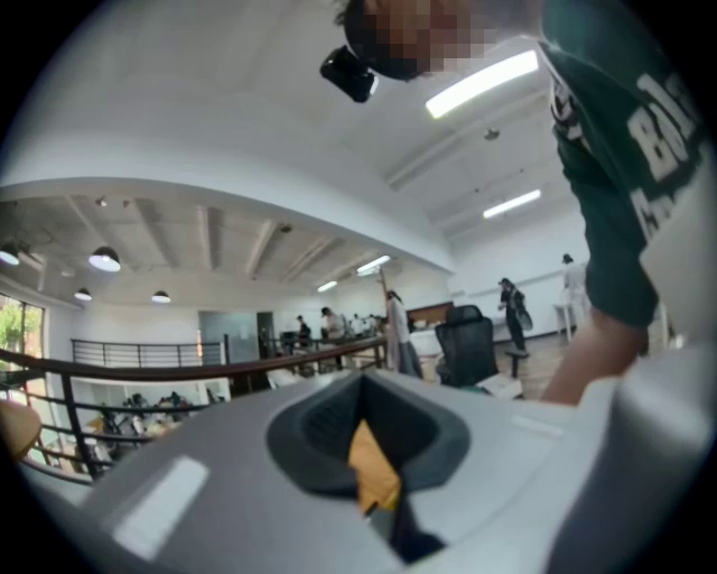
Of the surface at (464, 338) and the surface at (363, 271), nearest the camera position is the surface at (464, 338).
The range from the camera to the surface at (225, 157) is 0.93 m.
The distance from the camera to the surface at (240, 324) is 5.05 m.
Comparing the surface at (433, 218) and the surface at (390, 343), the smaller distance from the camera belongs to the surface at (390, 343).
